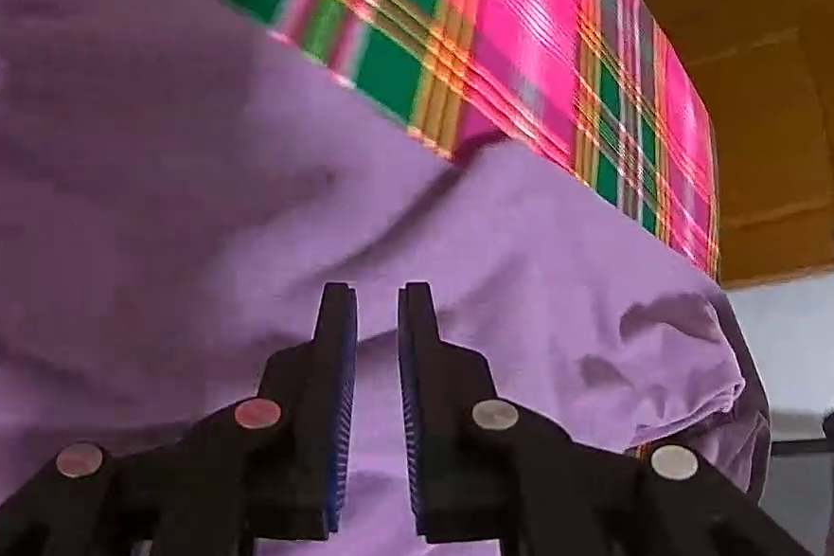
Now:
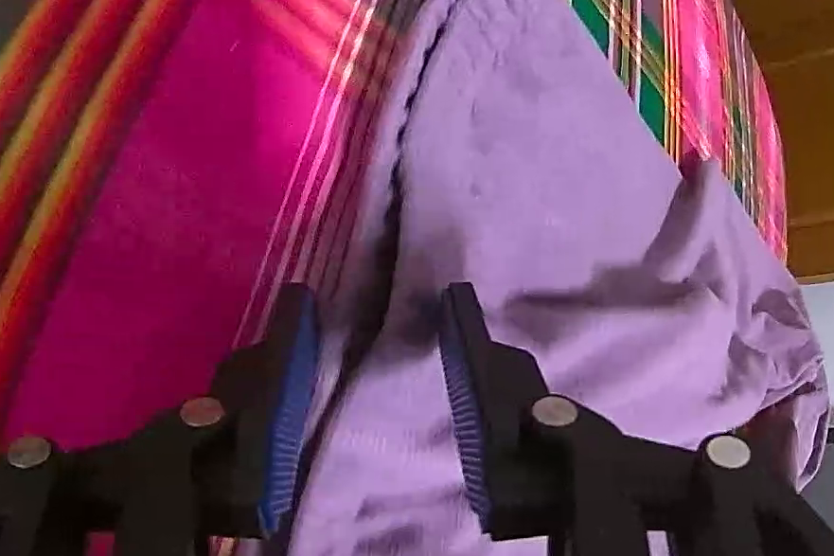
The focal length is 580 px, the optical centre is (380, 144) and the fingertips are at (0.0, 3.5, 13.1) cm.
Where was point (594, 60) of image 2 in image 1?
[194, 14]
